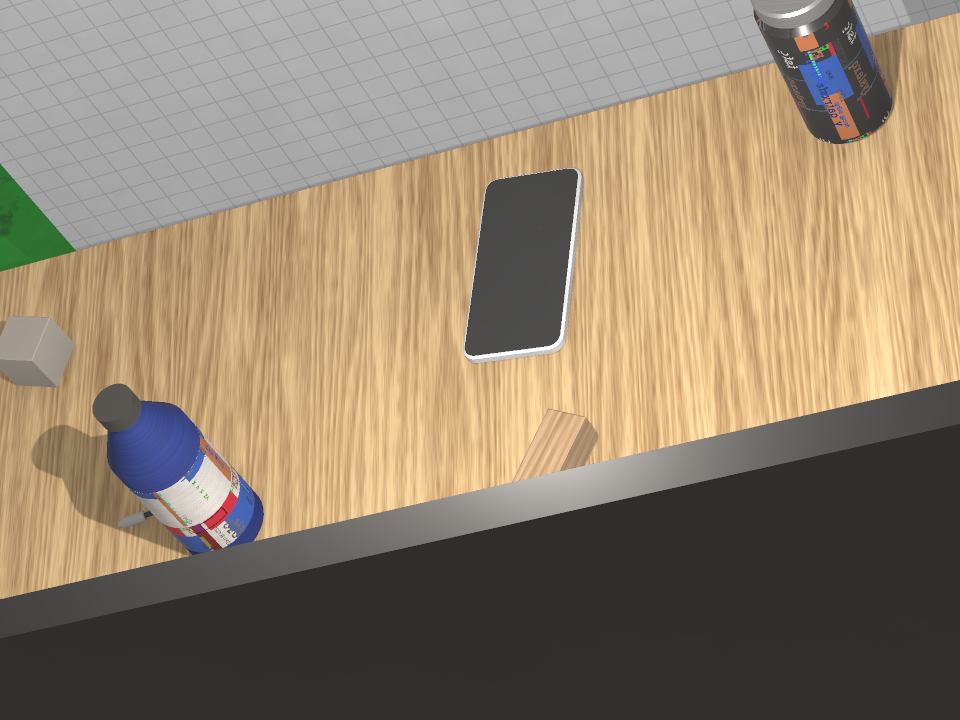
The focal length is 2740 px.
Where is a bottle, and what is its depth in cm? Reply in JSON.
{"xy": [177, 472], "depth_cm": 184.7}
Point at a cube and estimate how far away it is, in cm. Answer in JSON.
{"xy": [34, 351], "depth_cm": 205.9}
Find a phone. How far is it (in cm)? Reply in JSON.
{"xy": [524, 266], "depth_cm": 195.9}
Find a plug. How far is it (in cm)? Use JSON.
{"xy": [134, 519], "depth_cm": 197.3}
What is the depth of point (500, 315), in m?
1.942
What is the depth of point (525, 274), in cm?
195.4
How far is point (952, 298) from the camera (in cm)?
181.1
